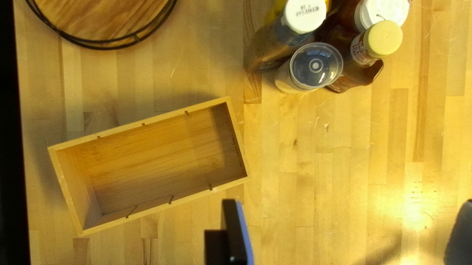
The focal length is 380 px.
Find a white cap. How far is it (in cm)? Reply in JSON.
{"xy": [305, 5], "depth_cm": 37.5}
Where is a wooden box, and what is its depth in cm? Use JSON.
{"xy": [149, 164], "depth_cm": 60.2}
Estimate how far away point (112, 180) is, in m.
0.61
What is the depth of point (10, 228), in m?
0.83
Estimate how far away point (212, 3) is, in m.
0.58
